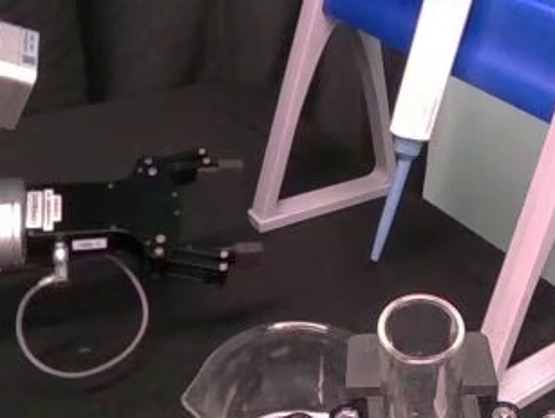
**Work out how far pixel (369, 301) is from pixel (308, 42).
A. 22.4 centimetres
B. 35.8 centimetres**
A

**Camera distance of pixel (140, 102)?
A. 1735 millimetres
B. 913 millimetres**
B

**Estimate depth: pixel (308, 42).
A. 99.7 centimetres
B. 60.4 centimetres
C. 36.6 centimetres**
B

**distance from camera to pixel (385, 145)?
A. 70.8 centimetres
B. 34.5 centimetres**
A

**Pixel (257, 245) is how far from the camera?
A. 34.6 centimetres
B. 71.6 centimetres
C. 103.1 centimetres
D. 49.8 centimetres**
D

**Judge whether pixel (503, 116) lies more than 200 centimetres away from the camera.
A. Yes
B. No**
B

